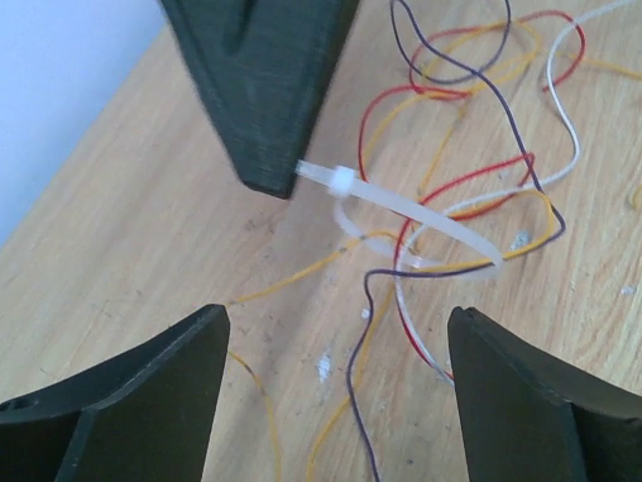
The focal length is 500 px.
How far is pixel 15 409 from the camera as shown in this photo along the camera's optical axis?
0.233 ft

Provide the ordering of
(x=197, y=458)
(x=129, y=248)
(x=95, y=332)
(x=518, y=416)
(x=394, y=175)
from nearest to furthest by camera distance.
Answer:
(x=518, y=416) → (x=197, y=458) → (x=394, y=175) → (x=95, y=332) → (x=129, y=248)

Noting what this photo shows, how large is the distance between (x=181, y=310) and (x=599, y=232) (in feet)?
0.839

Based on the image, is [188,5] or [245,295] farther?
[245,295]

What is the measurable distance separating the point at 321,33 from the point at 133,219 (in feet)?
1.158

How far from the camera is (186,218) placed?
1.297 feet

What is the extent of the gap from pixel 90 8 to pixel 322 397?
614mm

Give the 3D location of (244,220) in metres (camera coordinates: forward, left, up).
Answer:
(0.357, 0.054, 0.014)

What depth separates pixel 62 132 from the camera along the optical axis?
2.053 feet

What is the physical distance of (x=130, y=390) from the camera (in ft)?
0.272

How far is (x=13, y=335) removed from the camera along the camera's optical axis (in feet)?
1.395

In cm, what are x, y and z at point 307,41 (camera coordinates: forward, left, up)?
(12.2, 0.3, 4.8)

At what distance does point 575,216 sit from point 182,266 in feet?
0.853

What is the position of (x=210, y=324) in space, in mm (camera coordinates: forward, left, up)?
(128, 29, -22)

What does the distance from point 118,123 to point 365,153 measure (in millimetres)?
352

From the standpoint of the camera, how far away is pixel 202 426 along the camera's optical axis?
4.78 inches

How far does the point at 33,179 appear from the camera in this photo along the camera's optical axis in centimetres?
60.4

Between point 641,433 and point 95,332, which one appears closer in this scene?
point 641,433

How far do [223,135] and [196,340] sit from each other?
0.050 metres

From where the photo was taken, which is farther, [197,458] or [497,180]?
[497,180]

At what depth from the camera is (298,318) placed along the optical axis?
0.930 ft

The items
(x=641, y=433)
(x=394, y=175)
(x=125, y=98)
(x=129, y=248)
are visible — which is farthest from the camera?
(x=125, y=98)

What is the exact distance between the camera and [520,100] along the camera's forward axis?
0.961 ft
